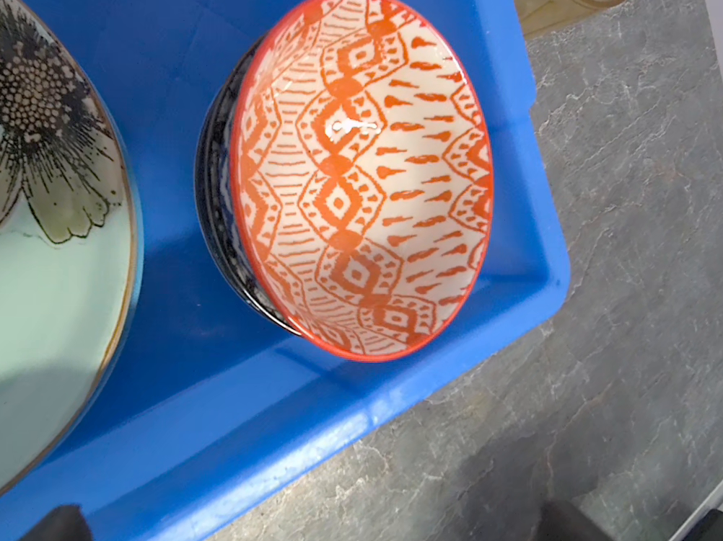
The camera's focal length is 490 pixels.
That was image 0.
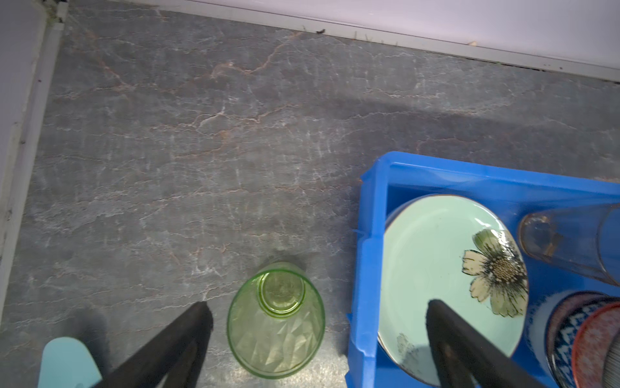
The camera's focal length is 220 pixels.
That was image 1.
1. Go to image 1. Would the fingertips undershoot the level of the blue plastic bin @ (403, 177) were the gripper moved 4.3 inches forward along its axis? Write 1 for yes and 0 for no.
1
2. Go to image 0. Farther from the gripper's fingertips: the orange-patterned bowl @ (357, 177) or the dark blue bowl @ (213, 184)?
the orange-patterned bowl
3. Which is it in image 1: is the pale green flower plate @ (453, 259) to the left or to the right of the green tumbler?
right
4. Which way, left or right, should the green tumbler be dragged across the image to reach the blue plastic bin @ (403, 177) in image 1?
right
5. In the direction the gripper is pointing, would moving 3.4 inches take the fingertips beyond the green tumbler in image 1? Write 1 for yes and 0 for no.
1
